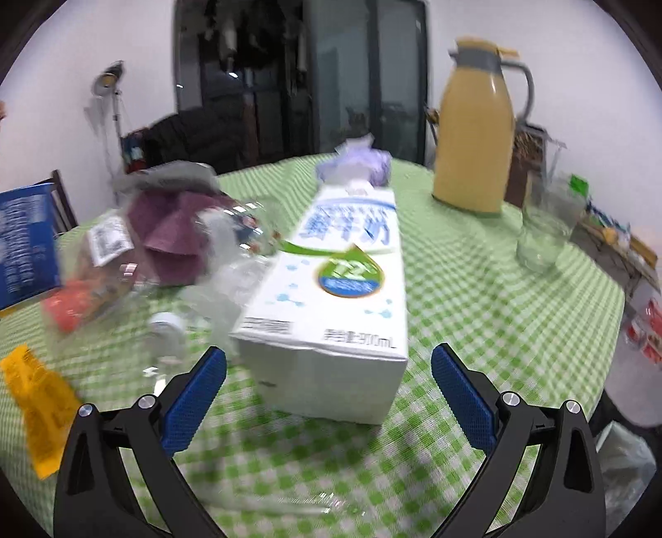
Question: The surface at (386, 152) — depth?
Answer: Around 2276 millimetres.

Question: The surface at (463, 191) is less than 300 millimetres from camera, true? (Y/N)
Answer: N.

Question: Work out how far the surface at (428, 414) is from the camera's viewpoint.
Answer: Around 129 millimetres.

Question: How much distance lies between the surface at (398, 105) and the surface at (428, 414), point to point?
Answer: Around 2616 millimetres.

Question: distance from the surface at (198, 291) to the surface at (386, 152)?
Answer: Around 2508 millimetres.

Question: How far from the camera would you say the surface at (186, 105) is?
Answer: Around 2384 millimetres.

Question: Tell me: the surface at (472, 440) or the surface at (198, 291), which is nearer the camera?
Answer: The surface at (472, 440).

